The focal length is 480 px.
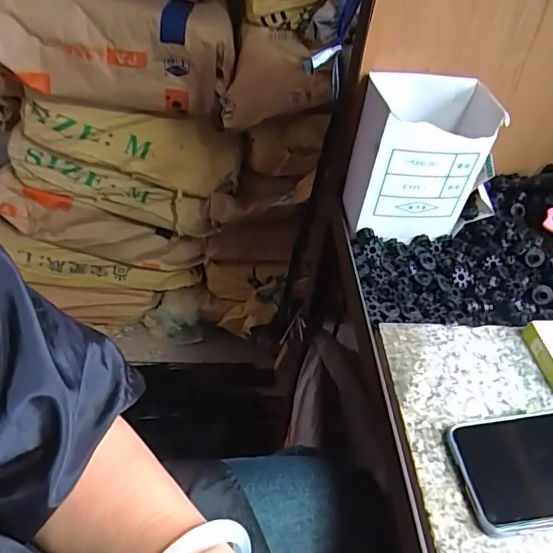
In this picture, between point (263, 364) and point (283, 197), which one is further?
point (263, 364)

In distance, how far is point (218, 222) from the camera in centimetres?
107.9

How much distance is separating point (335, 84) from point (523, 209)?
26.9 cm

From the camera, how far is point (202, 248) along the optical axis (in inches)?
50.74

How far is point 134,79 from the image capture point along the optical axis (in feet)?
2.956

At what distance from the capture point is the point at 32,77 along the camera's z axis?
886mm

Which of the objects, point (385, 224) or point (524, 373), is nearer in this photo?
point (524, 373)

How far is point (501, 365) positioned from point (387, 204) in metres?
0.200

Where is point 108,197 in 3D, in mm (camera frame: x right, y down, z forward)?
(-391, -184, 1131)

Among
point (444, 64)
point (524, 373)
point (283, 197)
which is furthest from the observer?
point (283, 197)

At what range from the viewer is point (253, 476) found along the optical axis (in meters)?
0.446

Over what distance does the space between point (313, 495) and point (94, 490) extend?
0.245 metres

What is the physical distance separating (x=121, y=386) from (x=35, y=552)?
94mm

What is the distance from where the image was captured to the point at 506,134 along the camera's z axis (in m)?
0.566

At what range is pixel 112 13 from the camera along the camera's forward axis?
2.821 ft

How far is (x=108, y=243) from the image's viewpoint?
1.244 meters

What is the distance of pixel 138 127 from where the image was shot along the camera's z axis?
100.9cm

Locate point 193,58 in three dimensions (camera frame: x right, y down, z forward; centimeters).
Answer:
(-14.9, -39.2, 87.3)

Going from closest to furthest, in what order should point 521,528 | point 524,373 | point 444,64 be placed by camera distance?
point 521,528
point 524,373
point 444,64

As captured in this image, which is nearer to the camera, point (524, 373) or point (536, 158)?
point (524, 373)

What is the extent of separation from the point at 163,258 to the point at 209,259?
5.01 inches

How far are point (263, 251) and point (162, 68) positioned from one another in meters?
0.531

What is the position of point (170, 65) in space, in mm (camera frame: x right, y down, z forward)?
(-196, -390, 896)
